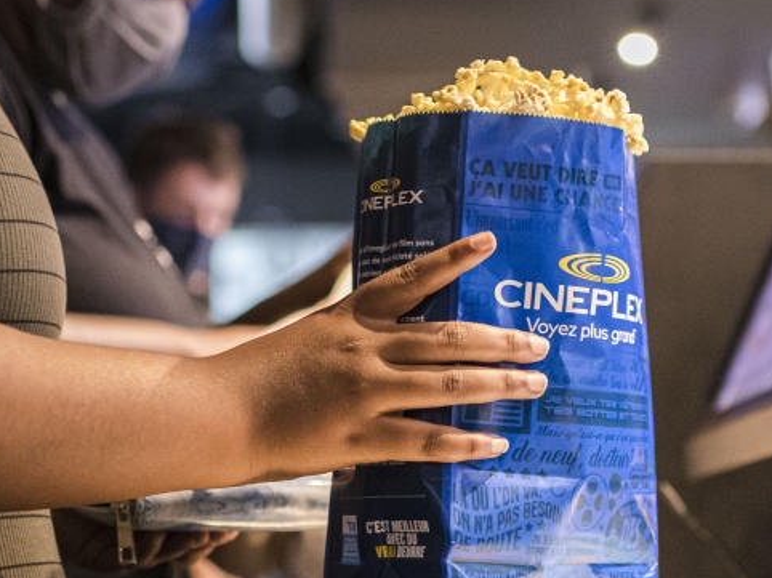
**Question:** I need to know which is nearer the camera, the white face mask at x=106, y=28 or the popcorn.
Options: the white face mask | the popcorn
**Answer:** the popcorn

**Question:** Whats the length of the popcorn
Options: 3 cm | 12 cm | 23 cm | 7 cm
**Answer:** 12 cm

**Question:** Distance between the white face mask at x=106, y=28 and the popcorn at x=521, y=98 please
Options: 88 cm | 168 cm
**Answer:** 88 cm

